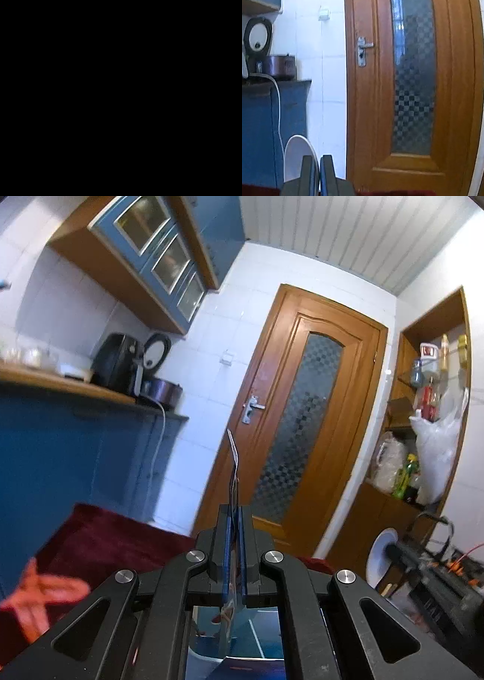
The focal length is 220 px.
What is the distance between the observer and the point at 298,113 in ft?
4.590

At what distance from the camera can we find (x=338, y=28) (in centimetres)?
139.9

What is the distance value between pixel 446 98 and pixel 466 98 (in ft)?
0.421

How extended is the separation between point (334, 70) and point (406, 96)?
48.7 centimetres

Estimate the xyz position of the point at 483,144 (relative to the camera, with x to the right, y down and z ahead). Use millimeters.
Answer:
(767, 272, 1231)

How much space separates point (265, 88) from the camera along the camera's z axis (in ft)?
3.433

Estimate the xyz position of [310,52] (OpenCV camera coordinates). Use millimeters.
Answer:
(-348, -309, 1462)

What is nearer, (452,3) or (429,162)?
(452,3)

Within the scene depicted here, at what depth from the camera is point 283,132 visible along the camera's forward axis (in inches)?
48.19

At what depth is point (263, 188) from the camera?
405 mm

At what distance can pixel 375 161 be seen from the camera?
1.408 m

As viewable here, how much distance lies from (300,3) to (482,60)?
1253mm

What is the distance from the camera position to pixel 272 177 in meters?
1.122

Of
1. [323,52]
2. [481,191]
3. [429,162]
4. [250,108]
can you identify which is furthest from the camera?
[323,52]

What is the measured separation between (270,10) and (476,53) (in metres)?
1.407

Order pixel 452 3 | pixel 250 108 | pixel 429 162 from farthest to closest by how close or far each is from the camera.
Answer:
1. pixel 429 162
2. pixel 452 3
3. pixel 250 108

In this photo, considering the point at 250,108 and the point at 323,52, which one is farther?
the point at 323,52

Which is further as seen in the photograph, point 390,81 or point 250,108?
point 390,81

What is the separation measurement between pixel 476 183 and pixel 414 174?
1.439 ft

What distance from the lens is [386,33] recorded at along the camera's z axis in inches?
51.63

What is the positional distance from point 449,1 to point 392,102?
72.7cm

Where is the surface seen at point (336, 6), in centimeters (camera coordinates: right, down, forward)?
(-15.2, -60.4, 138.4)

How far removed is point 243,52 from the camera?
1029mm
